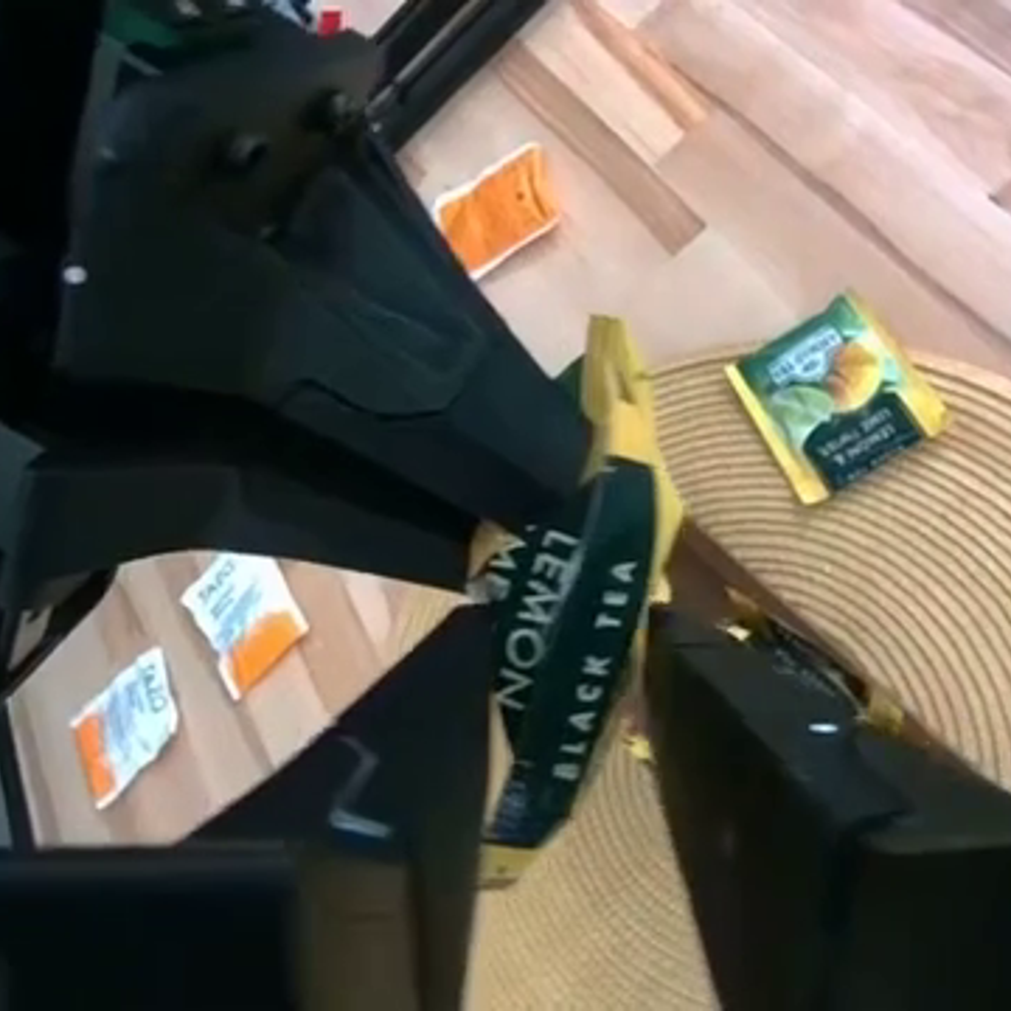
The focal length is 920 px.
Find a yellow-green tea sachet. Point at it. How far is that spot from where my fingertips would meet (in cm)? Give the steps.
Where the fingertips would meet: pixel (586, 652), depth ≈ 10.9 cm
Yellow-green tea sachet: pixel (843, 405), depth ≈ 38.1 cm
Ahead = object depth - fingertip depth = 38.1 - 10.9 = 27.2 cm
Right of the fingertips ≈ 13.4 cm
Down from the fingertips ≈ -5.6 cm
Straight-line distance = √(ahead² + right² + down²) = √(27.2² + 13.4² + (-5.6)²) = 30.8 cm
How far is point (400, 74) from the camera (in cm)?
56.7
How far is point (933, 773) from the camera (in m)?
0.066
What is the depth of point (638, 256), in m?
0.461
